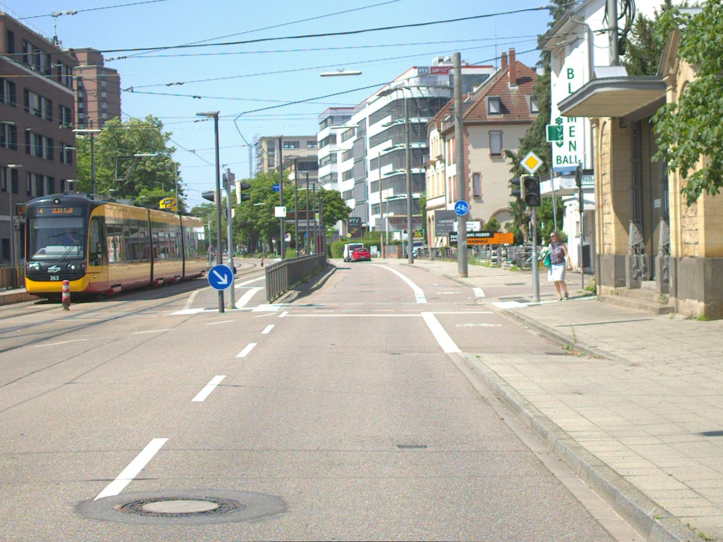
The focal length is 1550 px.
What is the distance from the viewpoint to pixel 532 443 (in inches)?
484

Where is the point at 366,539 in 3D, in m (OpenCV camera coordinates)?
(0.03, 1.43, 8.29)

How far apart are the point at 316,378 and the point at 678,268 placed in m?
13.8

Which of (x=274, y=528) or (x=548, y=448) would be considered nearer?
(x=274, y=528)

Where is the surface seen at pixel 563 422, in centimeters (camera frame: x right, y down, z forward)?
(168, 126, 1289)

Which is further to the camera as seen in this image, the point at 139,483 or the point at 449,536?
the point at 139,483

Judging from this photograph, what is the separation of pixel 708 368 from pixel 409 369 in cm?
358

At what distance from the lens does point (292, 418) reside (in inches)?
546

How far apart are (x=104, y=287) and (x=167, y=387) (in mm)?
32614

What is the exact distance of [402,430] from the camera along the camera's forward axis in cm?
1302

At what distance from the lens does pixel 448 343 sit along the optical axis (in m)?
24.9

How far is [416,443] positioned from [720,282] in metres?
14.8

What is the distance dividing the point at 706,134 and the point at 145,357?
8291mm

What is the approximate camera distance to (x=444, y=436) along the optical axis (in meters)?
12.6

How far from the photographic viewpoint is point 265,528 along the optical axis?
28.1 feet

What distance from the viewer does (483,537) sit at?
8.31m

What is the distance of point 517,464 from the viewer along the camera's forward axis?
11.1 meters

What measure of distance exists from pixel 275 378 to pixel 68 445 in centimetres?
586

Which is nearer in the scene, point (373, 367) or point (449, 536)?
point (449, 536)

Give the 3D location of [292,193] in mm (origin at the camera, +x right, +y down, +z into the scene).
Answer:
(-2100, -2348, 46795)

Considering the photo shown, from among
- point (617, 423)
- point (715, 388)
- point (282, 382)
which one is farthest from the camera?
point (282, 382)

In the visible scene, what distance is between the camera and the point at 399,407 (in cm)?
1502

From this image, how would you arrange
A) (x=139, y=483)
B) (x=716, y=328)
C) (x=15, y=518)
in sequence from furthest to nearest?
(x=716, y=328), (x=139, y=483), (x=15, y=518)
